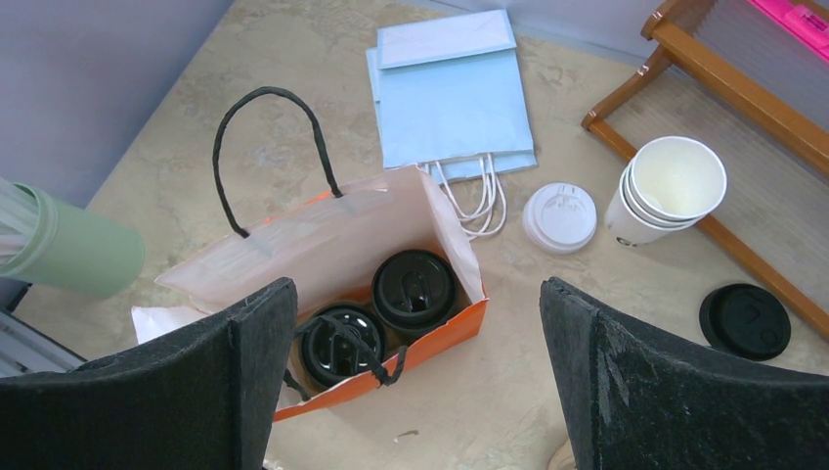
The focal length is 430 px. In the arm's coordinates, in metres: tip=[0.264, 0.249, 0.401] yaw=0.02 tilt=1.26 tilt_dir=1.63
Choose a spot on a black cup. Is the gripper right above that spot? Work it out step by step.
Black cup: at (413, 286)
Going straight down, the gripper lands at: (460, 367)
Offset right in the image ≈ -0.041 m
Offset up in the image ≈ 0.071 m
Image right, in the arm's axes = (cos(yaw), sin(yaw)) = (cos(0.02), sin(0.02)) = (1.000, 0.020)
Image up, in the arm's axes = (-sin(yaw), cos(yaw)) = (-0.020, 1.000)
Move = offset right × image right + offset up × image up = -0.041 × (1.000, 0.020) + 0.071 × (-0.020, 1.000) = (-0.042, 0.070) m
New position = tip + move = (0.264, 0.249) + (-0.042, 0.070) = (0.222, 0.319) m
Distance to move = √((-0.042)² + 0.070²) = 0.082 m
Lined up (within 0.02 m)? 0.082 ≥ 0.02, so no
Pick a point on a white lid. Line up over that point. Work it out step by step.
White lid: at (559, 210)
Going straight down, the gripper lands at: (460, 367)
Offset right in the image ≈ 0.131 m
Offset up in the image ≈ 0.185 m
Image right, in the arm's axes = (cos(yaw), sin(yaw)) = (cos(0.02), sin(0.02)) = (1.000, 0.020)
Image up, in the arm's axes = (-sin(yaw), cos(yaw)) = (-0.020, 1.000)
Move = offset right × image right + offset up × image up = 0.131 × (1.000, 0.020) + 0.185 × (-0.020, 1.000) = (0.127, 0.188) m
New position = tip + move = (0.264, 0.249) + (0.127, 0.188) = (0.391, 0.437) m
Distance to move = √(0.127² + 0.188²) = 0.227 m
Lined up to begin with (within 0.02 m)? 0.227 ≥ 0.02, so no
